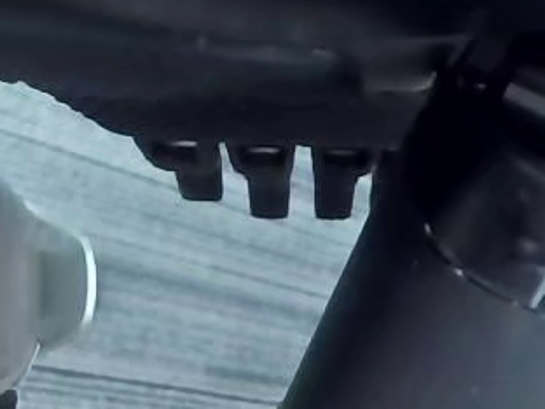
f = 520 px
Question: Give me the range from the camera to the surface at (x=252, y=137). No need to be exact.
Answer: Around 9 centimeters

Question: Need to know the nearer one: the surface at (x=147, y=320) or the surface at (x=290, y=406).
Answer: The surface at (x=290, y=406)

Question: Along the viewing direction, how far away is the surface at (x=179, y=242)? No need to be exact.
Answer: Around 53 centimeters

